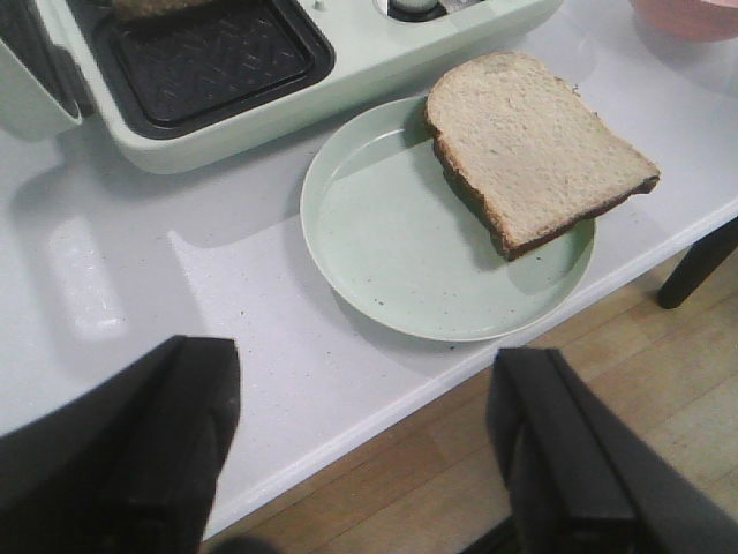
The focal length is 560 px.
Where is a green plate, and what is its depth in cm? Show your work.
Position in the image: (396, 242)
Endpoints: (320, 152), (545, 316)
Size in pixels = sqrt((545 - 320)^2 + (316 - 152)^2) = 278 px
True size: about 17.6 cm
Distance = focal length * true size / size in pixels = 560 * 17.6 / 278 = 35.5 cm
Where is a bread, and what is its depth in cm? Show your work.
Position in the image: (532, 161)
Endpoints: (450, 180), (589, 111)
Size in pixels = sqrt((589 - 450)^2 + (180 - 111)^2) = 155 px
True size: about 10.5 cm
Distance = focal length * true size / size in pixels = 560 * 10.5 / 155 = 37.9 cm
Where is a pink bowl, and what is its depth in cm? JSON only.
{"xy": [695, 20], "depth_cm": 41.8}
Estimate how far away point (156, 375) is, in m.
0.095
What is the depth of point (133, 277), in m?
0.353
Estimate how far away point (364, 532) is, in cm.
97.3
